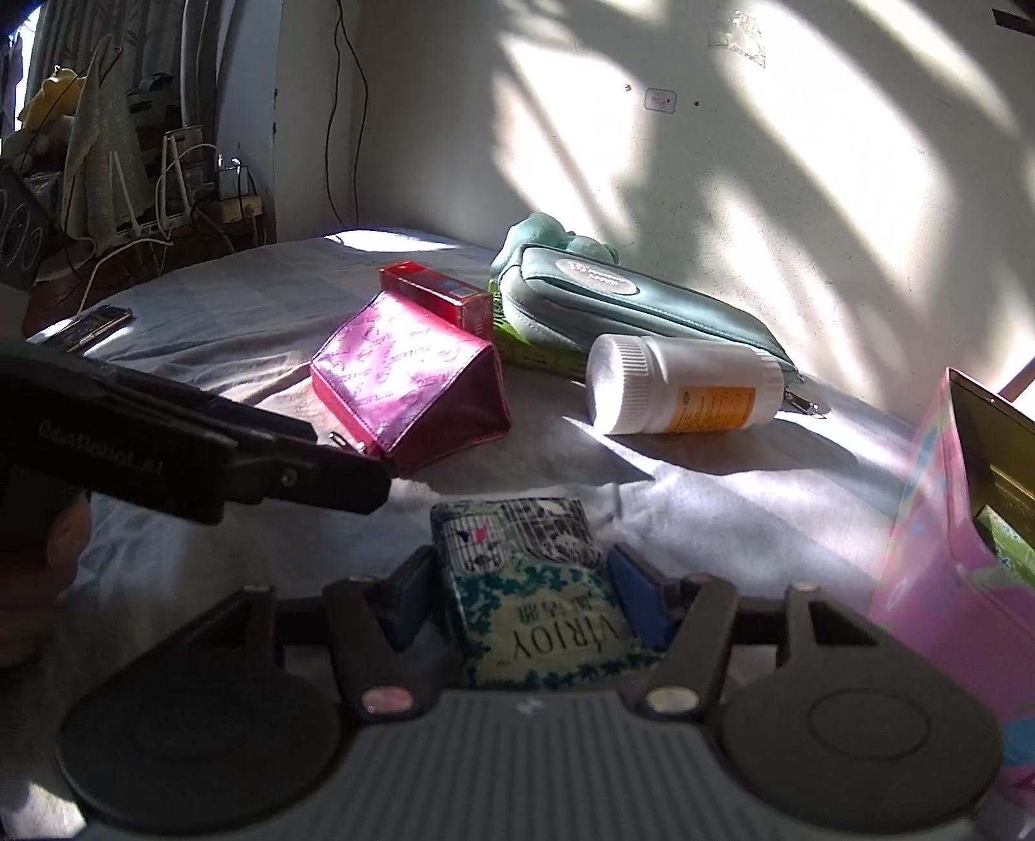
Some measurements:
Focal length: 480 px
Would a stick that only spans the distance from the camera to the white bottle located at (x=652, y=383) be long enough to touch the green plush toy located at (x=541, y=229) from the camera?
no
If a spotlight sweeping sideways lit the white bottle located at (x=652, y=383) first and then the pink wallet, which way was it moving, right or left?
left
In a horizontally flipped copy of this image, which side of the pink wallet would the white bottle located at (x=652, y=383) be on, right or left?
left
Suppose the pink wallet and the green plush toy were shifted, keeping their distances from the camera, so it looked straight through both. Which would be in front, the pink wallet or the green plush toy?
the pink wallet
